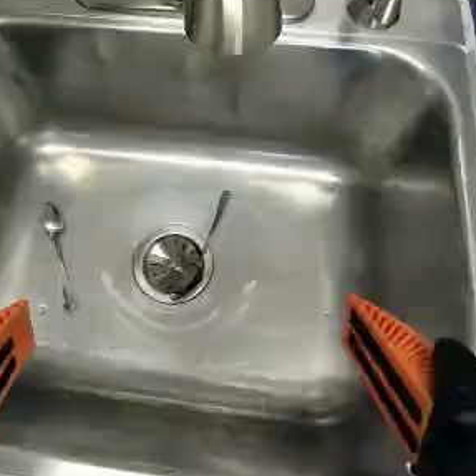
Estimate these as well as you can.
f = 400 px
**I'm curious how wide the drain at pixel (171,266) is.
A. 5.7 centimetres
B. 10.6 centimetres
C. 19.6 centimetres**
B. 10.6 centimetres

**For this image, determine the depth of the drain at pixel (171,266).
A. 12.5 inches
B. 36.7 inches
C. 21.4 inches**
C. 21.4 inches

